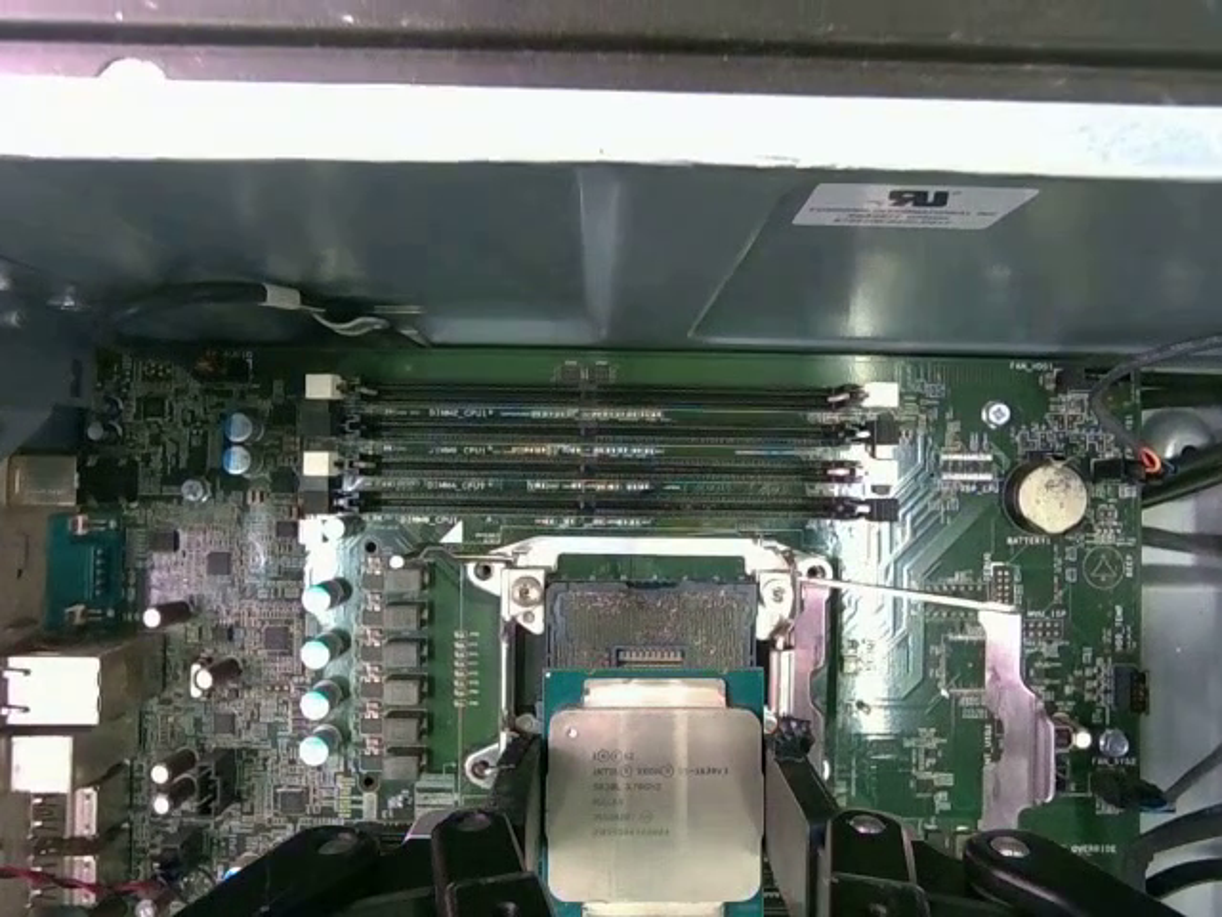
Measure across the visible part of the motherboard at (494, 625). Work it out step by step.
Real size ≈ 30.7 cm
Endpoints: (45, 631), (1139, 617)
Size in the image = sqrt((1139 - 45)^2 + (631 - 617)^2) = 1094 px
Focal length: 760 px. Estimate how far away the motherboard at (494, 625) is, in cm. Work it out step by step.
Distance = focal length * real size / size in the image = 760 * 30.7 / 1094 = 21.3 cm
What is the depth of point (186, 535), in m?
0.214
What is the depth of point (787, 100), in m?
0.066
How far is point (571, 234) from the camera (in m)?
0.124
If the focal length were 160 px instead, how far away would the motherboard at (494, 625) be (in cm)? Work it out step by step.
Distance = focal length * real size / size in the image = 160 * 30.7 / 1094 = 4.5 cm
